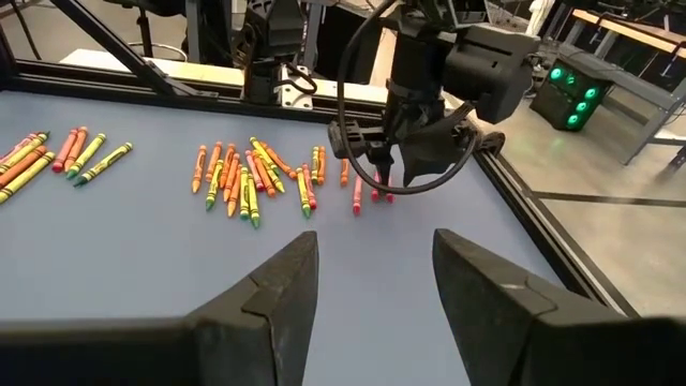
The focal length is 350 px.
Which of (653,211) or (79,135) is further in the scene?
(653,211)

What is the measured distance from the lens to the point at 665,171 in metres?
2.793

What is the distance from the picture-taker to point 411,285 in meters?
0.359

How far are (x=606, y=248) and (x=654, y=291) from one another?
27.8 cm

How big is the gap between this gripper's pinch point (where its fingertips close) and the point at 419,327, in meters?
0.247

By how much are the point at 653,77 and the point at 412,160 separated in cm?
336.8

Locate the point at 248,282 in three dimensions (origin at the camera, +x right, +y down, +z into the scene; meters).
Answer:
(-0.019, 0.019, 0.072)

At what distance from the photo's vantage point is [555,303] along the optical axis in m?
0.062

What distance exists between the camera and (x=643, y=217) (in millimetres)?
2204

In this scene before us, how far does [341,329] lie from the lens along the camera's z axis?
1.009 feet

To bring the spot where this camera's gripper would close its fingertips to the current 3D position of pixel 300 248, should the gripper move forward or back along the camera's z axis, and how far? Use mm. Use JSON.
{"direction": "back", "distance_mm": 19}

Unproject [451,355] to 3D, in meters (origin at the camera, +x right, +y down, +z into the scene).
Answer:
(0.098, 0.145, 0.307)

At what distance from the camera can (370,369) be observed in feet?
0.933

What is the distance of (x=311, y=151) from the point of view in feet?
1.704

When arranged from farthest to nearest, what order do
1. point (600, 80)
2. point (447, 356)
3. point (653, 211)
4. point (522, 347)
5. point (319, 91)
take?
point (600, 80) → point (653, 211) → point (319, 91) → point (447, 356) → point (522, 347)

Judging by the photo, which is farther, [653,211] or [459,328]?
[653,211]

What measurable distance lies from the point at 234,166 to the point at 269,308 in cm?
40.6

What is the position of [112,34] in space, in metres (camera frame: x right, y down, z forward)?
(-0.316, -0.215, 0.476)

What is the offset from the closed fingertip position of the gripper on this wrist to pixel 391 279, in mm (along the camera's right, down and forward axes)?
(42, 73, 251)

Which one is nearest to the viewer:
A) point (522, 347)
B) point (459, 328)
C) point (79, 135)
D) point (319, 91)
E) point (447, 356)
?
point (522, 347)

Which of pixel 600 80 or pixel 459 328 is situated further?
pixel 600 80

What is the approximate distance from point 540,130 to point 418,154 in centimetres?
312.3

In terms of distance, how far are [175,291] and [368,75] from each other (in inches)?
103.39

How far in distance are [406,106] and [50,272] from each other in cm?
36.2

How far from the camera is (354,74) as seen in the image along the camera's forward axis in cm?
266.1

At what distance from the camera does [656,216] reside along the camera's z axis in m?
2.244

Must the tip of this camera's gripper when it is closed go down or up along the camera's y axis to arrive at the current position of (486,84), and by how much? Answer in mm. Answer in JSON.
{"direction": "up", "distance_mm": 109}
